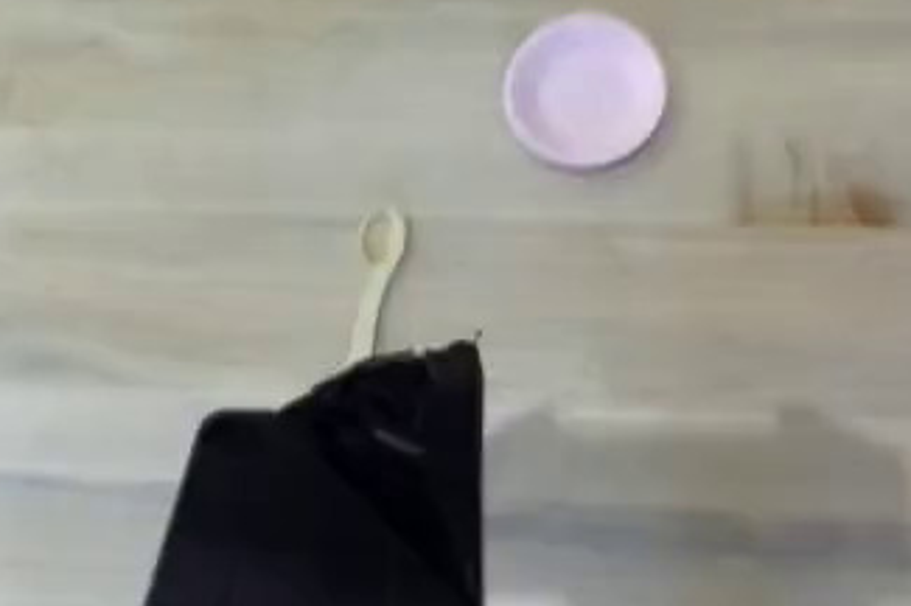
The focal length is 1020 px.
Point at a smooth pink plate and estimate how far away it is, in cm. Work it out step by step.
Position in the image: (584, 88)
Edge pixels: (503, 91), (668, 91)
Size in pixels = 668 − 503 = 165 px
Actual size ≈ 8.0 cm
Distance from the camera = focal length × actual size / size in pixels = 1020 × 8.0 / 165 = 49.5 cm
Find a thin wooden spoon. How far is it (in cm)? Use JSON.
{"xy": [377, 270], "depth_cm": 49.8}
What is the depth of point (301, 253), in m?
0.51
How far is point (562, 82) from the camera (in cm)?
50.1
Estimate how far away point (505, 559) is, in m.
0.46
